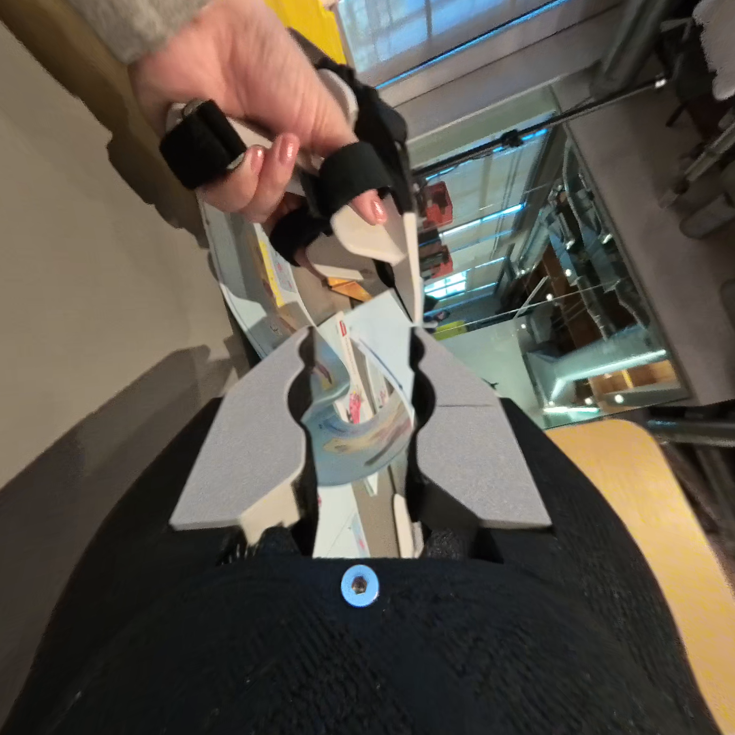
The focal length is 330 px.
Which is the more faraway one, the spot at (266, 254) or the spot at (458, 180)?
the spot at (458, 180)
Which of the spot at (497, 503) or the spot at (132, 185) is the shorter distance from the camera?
the spot at (497, 503)
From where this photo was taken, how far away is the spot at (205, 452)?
7.7 centimetres
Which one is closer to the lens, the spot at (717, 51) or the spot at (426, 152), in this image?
the spot at (717, 51)
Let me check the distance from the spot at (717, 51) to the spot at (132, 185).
113.0 centimetres
